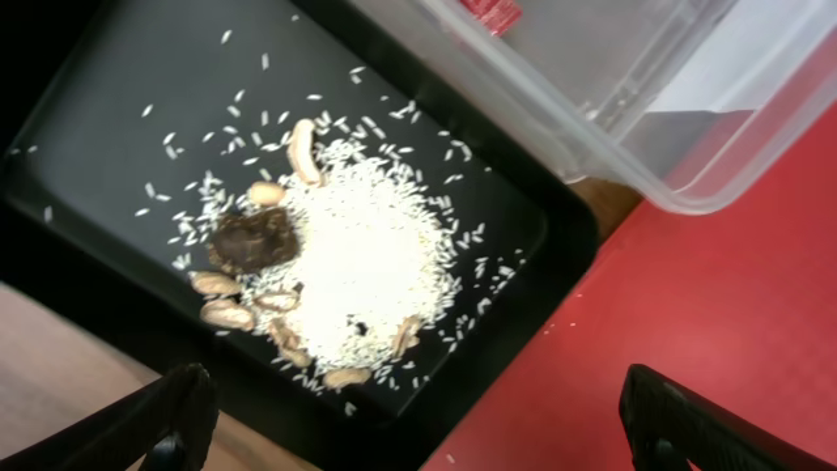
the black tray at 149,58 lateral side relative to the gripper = left
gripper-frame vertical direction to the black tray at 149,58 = up
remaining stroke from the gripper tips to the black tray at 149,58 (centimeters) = 15
